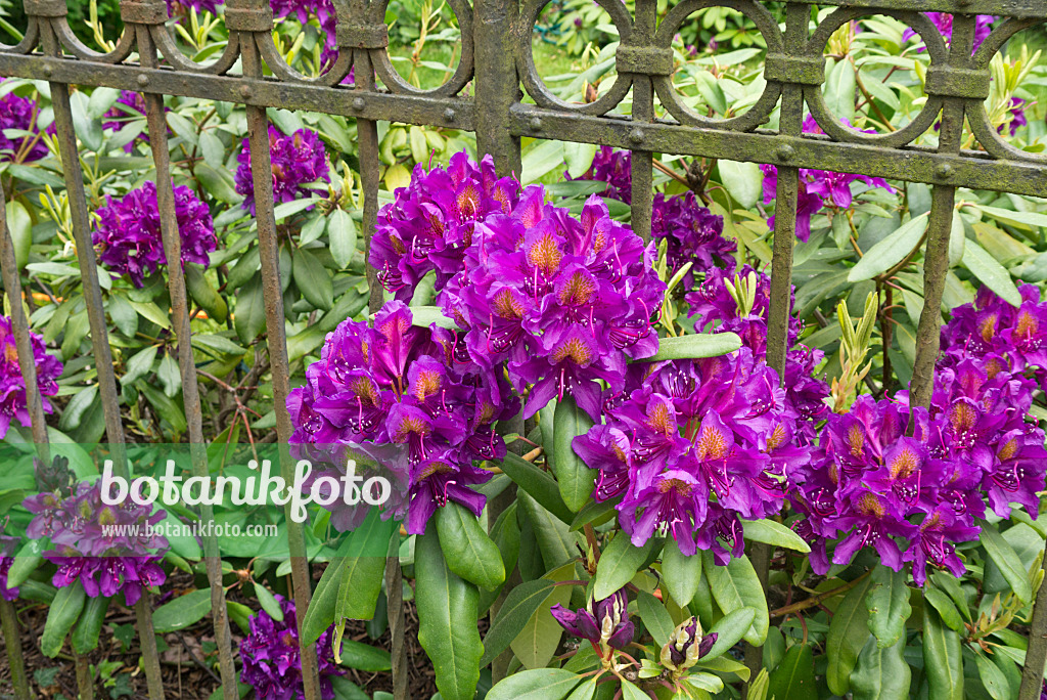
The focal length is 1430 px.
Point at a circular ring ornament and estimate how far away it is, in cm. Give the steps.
Location: (834, 121)
Edges: (848, 141), (904, 10)
Apparent span = sqrt((904 - 848)^2 + (141 - 10)^2) = 142 px
Physical span ≈ 10.7 cm
Depth = focal length * physical span / apparent span = 1430 * 10.7 / 142 = 107.8 cm
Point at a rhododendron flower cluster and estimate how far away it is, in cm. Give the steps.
Location: (405, 409)
Edges: (323, 351), (489, 473)
Apparent span = sqrt((489 - 323)^2 + (473 - 351)^2) = 206 px
Physical span ≈ 15.9 cm
Depth = focal length * physical span / apparent span = 1430 * 15.9 / 206 = 110.4 cm
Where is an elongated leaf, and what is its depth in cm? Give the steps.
Location: (566, 455)
Edges: (565, 396), (576, 512)
Apparent span = sqrt((576 - 565)^2 + (512 - 396)^2) = 117 px
Physical span ≈ 8.8 cm
Depth = focal length * physical span / apparent span = 1430 * 8.8 / 117 = 107.6 cm
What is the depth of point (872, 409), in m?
1.142
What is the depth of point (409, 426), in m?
1.081
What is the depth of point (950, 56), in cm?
105.5
